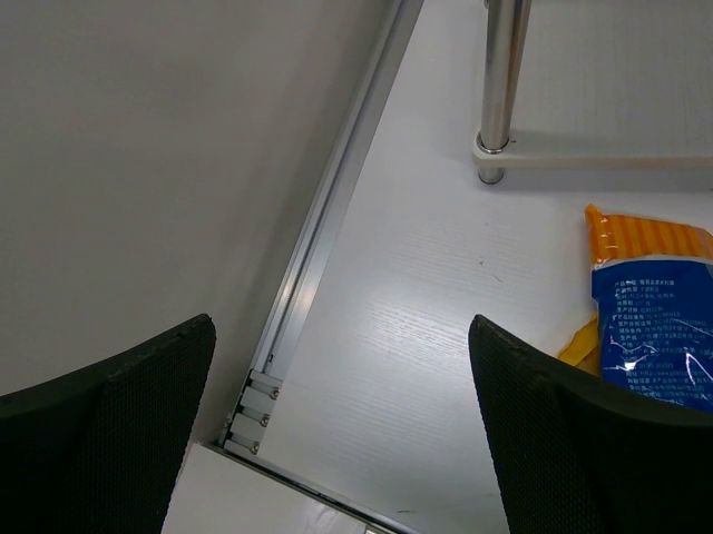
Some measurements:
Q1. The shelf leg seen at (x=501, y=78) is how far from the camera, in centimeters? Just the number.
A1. 31.0

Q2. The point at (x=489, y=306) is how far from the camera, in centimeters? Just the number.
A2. 42.6

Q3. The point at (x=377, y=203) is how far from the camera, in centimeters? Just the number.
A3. 48.3

